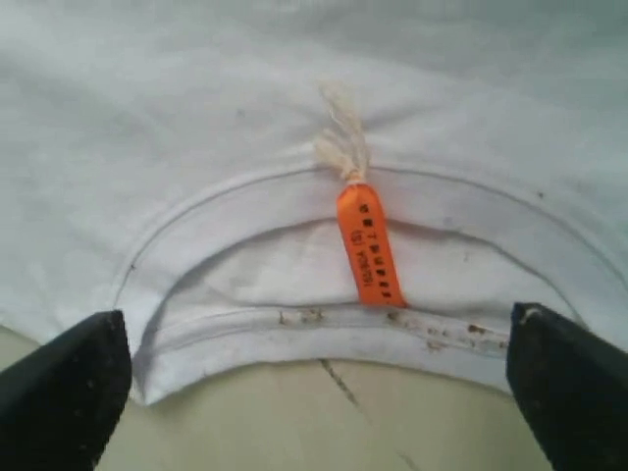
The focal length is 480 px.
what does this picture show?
it's a close-up of the stained neckline of a white garment with an orange tag on it, between two dark gripper fingers.
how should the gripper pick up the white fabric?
pinch a fold gently, don't yank
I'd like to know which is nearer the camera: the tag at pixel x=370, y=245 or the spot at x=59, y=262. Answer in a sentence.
Between the tag at pixel x=370, y=245 and the spot at x=59, y=262, the lens is nearest to the tag at pixel x=370, y=245.
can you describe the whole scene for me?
a white garment with a rounded neckline is laid out on a pale yellowish surface, with some dark spots and stains around the collar. an orange tag with dark printing lies across the neck opening, tied with a frayed cream string. two dark gripper fingers poke in at the lower left and right.
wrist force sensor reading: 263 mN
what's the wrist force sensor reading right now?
the wrist force sensor reads 263 mN.
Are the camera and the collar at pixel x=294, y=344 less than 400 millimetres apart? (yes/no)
yes
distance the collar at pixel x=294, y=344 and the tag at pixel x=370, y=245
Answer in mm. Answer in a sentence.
The distance separating the collar at pixel x=294, y=344 and the tag at pixel x=370, y=245 is roughly 57 millimetres.
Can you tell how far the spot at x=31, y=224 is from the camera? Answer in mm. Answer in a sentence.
The picture puts the spot at x=31, y=224 at a depth of 177 millimetres.
